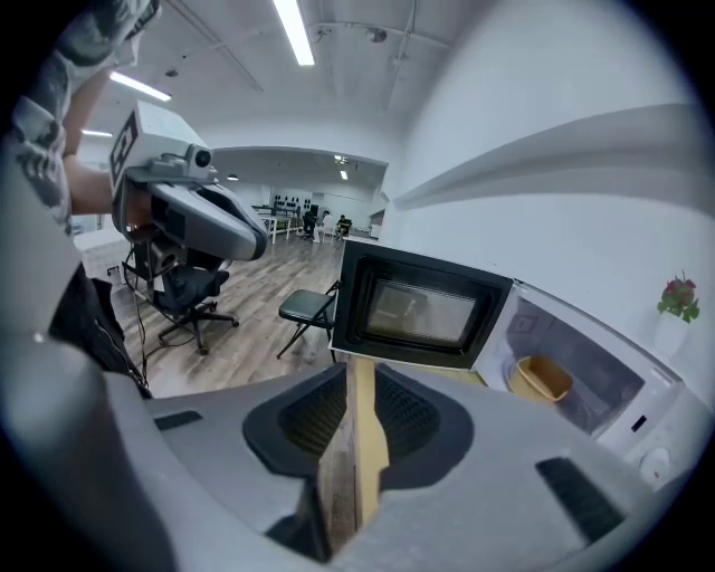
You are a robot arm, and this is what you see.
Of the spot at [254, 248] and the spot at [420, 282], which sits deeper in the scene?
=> The spot at [420, 282].
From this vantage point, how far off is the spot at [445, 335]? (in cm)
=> Around 34.8 cm.
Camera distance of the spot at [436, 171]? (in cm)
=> Around 113.9 cm.
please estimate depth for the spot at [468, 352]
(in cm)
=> Around 33.7 cm.
